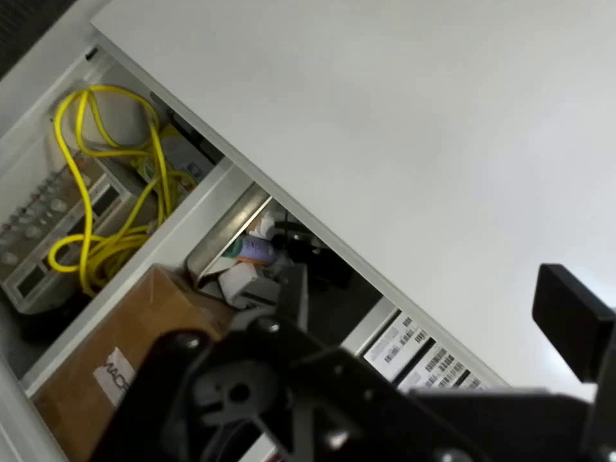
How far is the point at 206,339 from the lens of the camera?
0.369 ft

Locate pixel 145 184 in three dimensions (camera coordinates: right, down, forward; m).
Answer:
(-0.302, -0.087, 0.896)

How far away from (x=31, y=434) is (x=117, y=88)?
560mm

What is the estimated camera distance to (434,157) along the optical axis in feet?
1.742

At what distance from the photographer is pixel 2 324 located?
2.793ft

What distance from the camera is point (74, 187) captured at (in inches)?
34.82

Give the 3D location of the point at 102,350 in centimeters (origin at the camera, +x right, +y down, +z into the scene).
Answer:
(-27.3, 15.9, 64.4)

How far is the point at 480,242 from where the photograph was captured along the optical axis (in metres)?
0.484

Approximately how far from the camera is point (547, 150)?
0.501m

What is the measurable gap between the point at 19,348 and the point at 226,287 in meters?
0.377

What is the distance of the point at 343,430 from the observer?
0.083 m

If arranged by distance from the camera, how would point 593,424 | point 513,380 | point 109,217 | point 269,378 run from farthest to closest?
point 109,217, point 513,380, point 269,378, point 593,424

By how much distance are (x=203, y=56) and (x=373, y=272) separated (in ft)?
1.333

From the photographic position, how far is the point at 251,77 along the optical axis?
642mm

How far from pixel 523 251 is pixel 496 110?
0.172 m

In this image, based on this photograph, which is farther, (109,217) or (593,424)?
(109,217)

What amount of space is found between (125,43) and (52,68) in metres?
0.246

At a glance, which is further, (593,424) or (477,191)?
(477,191)

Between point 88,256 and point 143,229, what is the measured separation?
0.101 metres

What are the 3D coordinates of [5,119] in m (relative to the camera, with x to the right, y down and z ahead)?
(-0.555, -0.205, 0.899)

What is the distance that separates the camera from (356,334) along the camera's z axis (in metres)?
0.540

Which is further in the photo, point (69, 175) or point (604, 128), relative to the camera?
point (69, 175)

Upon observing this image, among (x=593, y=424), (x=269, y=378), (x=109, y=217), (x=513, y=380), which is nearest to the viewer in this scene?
(x=593, y=424)
